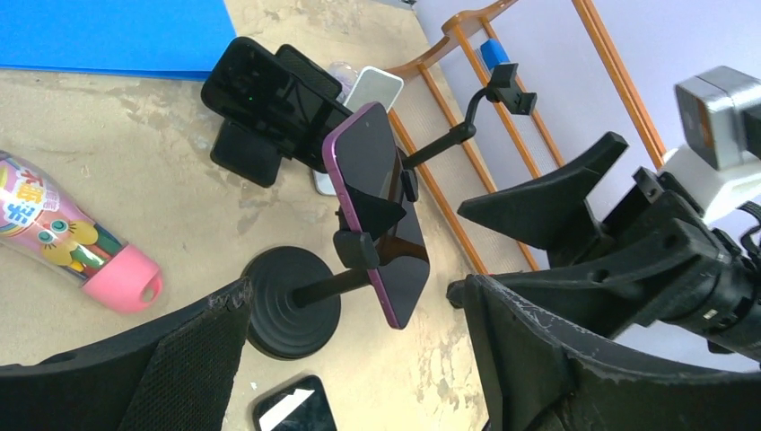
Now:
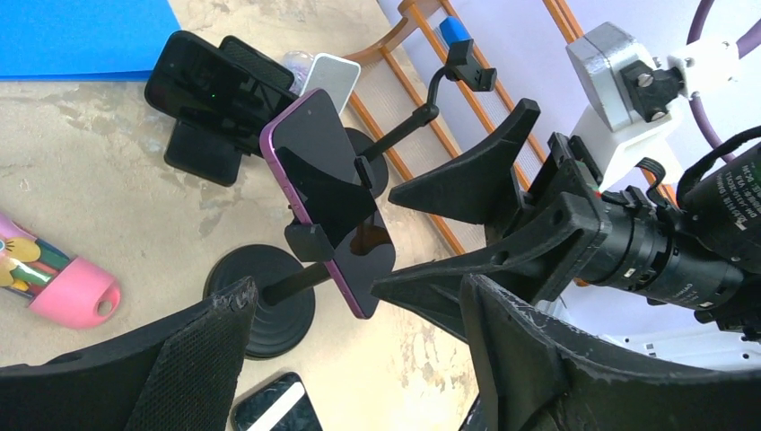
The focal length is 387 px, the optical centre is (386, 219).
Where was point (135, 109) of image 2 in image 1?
[188, 106]
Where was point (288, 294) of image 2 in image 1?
[317, 297]
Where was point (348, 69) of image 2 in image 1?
[391, 83]
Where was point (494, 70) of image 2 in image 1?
[534, 95]
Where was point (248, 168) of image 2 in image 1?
[286, 171]
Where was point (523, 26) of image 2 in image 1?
[561, 53]
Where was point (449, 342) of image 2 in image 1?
[465, 360]
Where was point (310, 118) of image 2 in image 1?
[368, 130]
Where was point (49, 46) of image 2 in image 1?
[118, 43]
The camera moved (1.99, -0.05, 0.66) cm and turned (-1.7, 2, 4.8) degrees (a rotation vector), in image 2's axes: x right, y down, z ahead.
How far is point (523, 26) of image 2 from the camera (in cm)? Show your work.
Same point in image 1: (561, 53)
Lens distortion: small
Corrected for the turn = (561, 53) rotated by (1.7, -2, -4.8) degrees = (532, 28)
Parallax in x = 532 − 523 = 9 px, too small to triangulate
Depth ≈ 71.3 cm
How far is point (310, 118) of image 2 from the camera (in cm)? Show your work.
Same point in image 1: (368, 130)
Lens distortion: small
Corrected for the turn = (368, 130) rotated by (1.7, -2, -4.8) degrees = (346, 120)
Parallax in x = 346 − 310 = 36 px
Pixels from centre = 346 − 386 = -40 px
Depth = (focal length × move right − pixels from centre × move ahead) ÷ parallax = (387 × 1.99 − (-40) × 0.66) ÷ 36 = (770.13 − (-26.4)) ÷ 36 = 796.53 ÷ 36 = 22.1 cm
